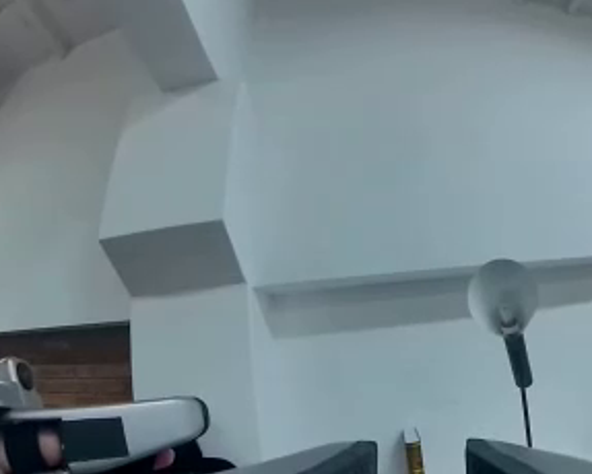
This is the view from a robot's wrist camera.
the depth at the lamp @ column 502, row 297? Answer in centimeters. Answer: 52.2
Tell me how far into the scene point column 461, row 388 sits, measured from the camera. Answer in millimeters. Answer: 844
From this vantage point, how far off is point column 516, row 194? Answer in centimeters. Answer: 88.6
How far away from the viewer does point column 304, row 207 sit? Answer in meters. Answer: 1.024
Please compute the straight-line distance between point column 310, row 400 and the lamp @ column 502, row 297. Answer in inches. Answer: 28.1
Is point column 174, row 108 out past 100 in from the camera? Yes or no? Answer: No.
